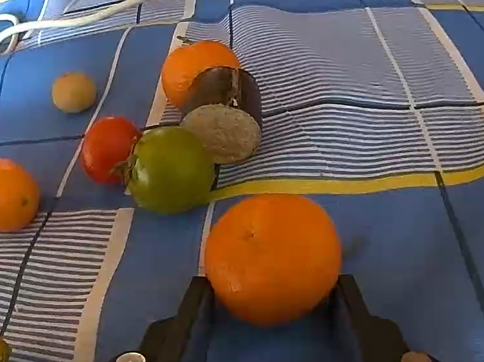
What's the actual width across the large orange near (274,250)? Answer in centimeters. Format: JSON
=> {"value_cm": 3.8}
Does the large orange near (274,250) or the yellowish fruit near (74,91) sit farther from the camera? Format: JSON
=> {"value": "yellowish fruit"}
